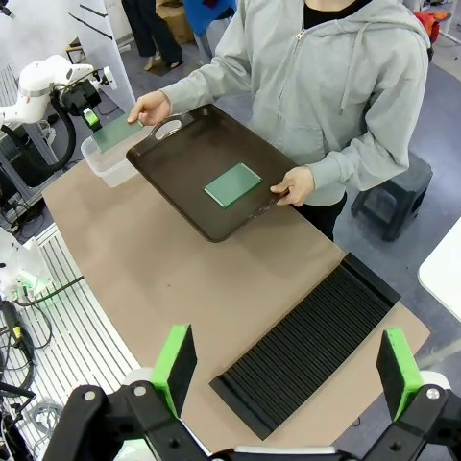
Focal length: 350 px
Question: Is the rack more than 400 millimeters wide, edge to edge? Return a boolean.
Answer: False

